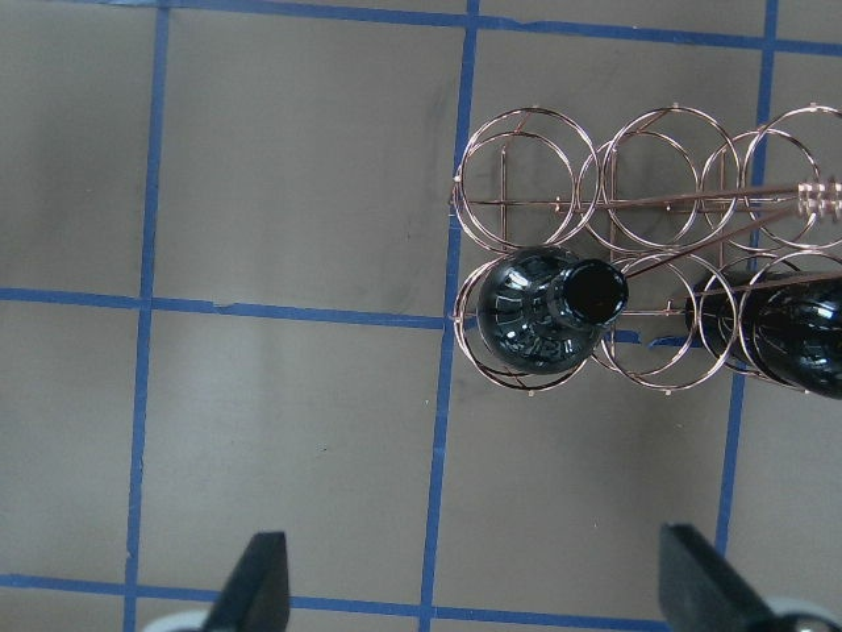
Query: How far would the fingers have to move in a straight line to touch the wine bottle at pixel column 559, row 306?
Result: Around 10.7 cm.
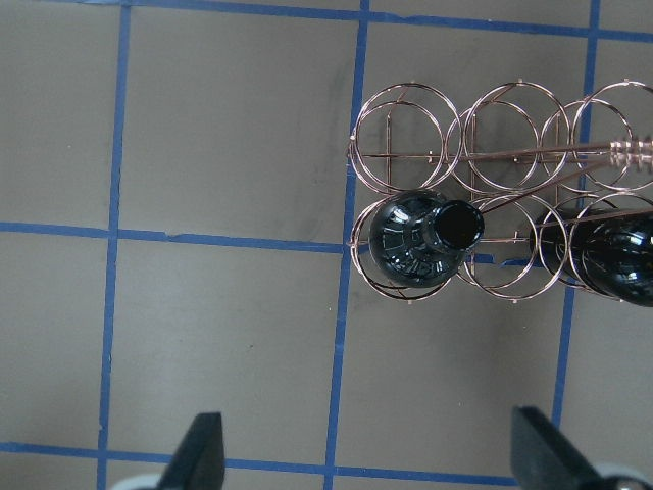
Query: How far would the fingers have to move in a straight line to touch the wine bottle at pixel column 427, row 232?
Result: Around 12.0 cm.
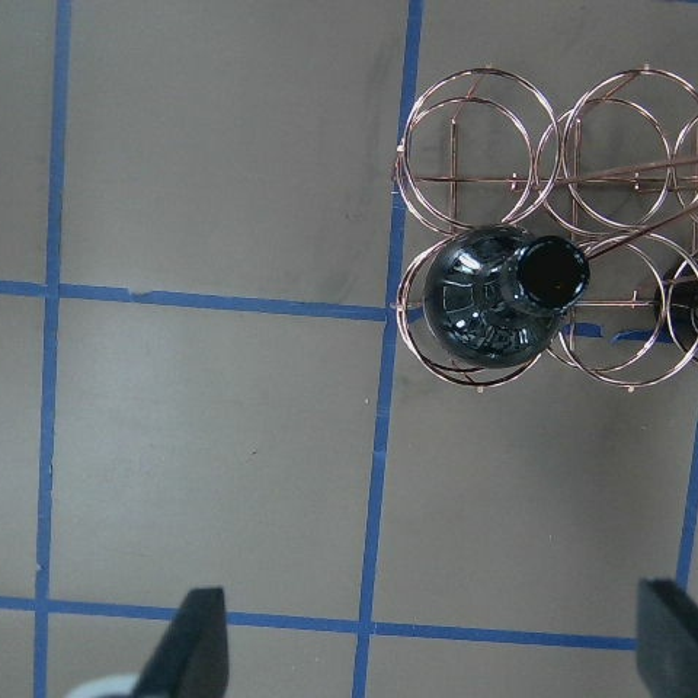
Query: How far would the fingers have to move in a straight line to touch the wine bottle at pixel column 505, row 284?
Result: Around 12.5 cm.
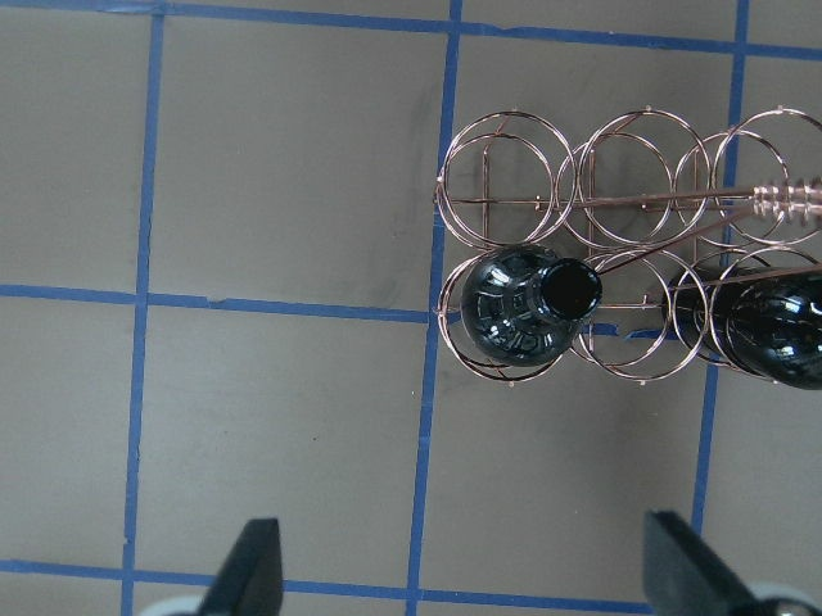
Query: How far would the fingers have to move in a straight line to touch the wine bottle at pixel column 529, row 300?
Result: Around 13.2 cm.
